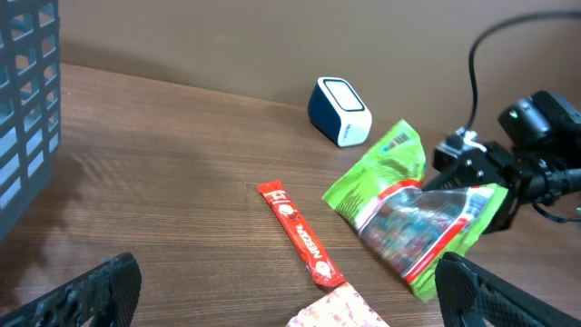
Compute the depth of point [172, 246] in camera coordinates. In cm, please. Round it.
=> Around 28 cm.
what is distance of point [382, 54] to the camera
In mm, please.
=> Around 622 mm.
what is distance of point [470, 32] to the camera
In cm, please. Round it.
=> Around 63 cm.
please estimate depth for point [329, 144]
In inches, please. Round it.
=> Around 21 in.
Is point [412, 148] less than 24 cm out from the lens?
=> No.
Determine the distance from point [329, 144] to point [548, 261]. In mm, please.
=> Around 382 mm.
